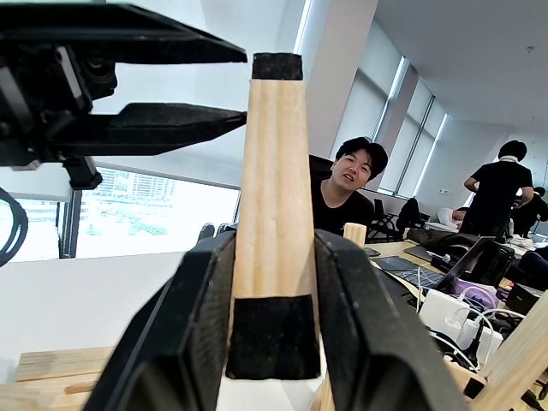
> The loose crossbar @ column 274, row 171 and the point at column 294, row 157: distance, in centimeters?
Just about 1.1 cm.
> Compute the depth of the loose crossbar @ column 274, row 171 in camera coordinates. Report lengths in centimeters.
10.8 cm from the camera.
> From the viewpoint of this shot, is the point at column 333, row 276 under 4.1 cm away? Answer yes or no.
No.
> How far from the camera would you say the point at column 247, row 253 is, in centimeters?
Estimated at 9.4 cm.
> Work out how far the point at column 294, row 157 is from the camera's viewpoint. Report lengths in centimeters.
Estimated at 11.0 cm.
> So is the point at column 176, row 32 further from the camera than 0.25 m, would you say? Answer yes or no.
No.
